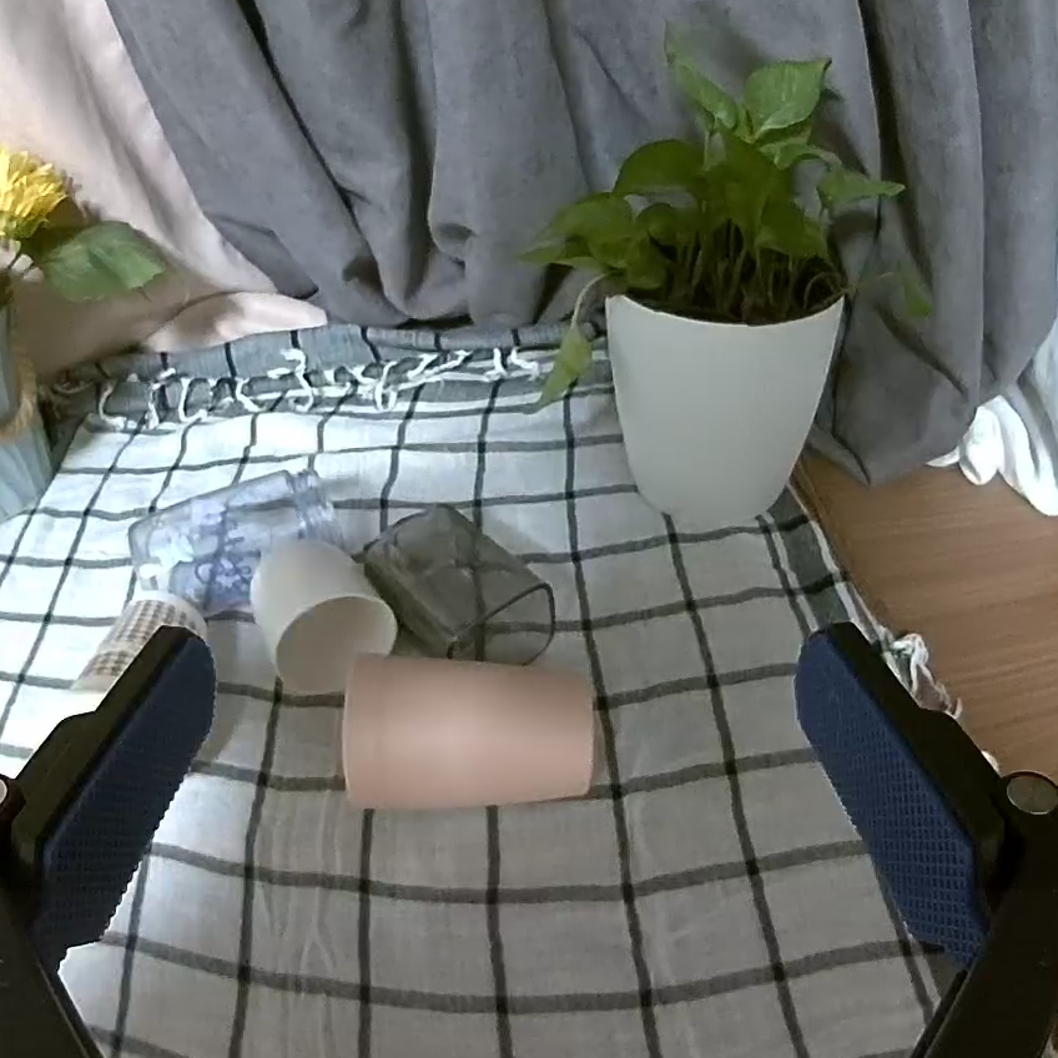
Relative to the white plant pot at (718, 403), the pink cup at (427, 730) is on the left in the image.
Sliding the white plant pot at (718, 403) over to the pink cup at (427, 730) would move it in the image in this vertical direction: down.
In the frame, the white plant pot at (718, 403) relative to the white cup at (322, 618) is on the right.
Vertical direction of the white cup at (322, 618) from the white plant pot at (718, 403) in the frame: down
